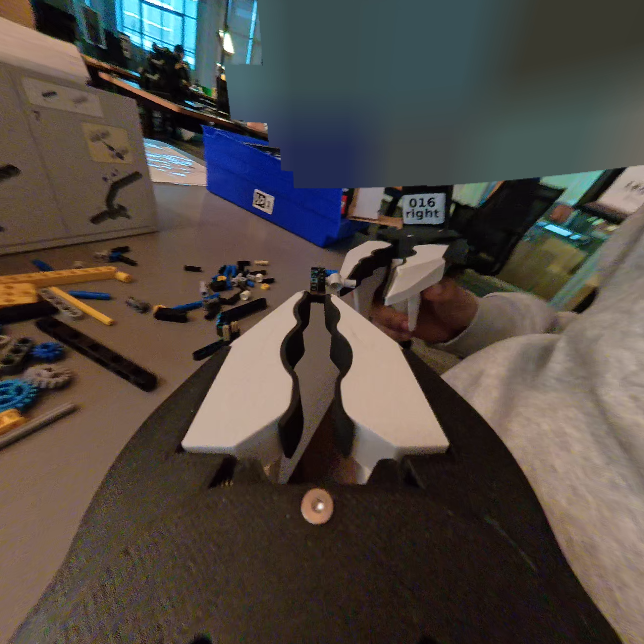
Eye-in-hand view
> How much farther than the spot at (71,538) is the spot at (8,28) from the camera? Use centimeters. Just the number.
8.9
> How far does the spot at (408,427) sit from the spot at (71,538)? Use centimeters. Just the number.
13.8
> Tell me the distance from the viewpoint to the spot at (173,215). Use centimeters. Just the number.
38.0
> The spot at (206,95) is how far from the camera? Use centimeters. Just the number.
400.7
